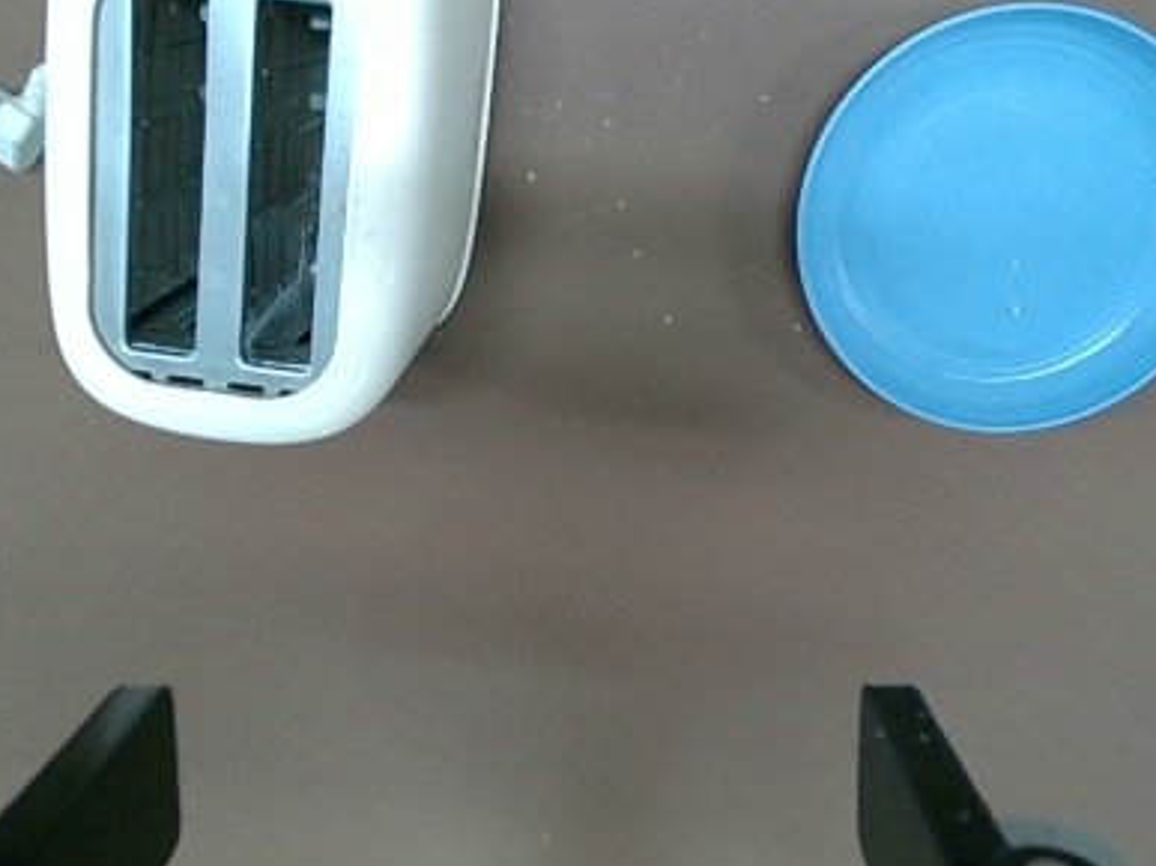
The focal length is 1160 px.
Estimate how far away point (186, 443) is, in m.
0.59
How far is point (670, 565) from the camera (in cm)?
59.9
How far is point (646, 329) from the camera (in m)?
0.57
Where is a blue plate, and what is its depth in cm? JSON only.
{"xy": [1020, 207], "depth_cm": 53.9}
